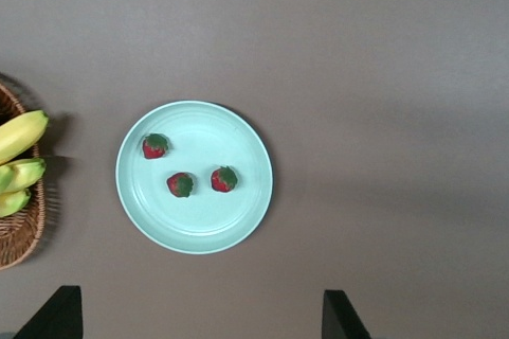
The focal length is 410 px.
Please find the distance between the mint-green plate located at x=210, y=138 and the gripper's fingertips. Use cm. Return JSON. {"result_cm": 36.5}
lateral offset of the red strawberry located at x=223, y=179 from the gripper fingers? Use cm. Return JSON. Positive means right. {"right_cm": 0.4}
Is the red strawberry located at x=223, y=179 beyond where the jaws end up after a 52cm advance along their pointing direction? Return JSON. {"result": false}
